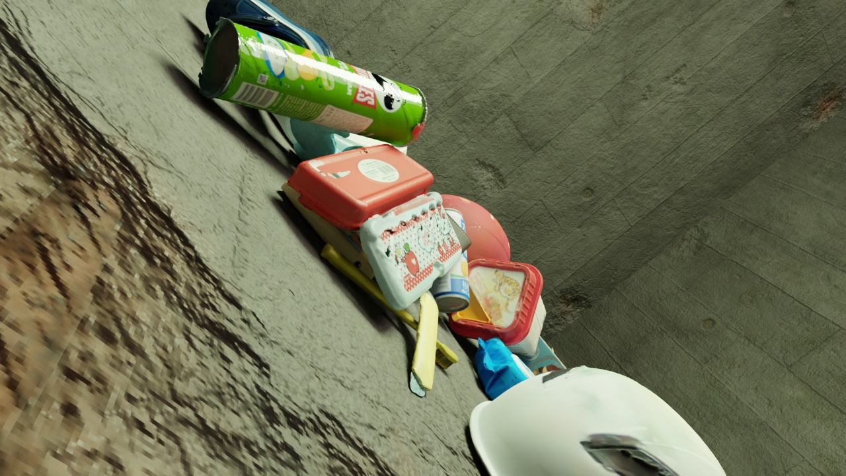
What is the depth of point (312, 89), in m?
0.569
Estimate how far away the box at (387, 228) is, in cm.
58.1
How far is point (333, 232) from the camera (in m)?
0.562
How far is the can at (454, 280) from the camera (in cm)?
81.2
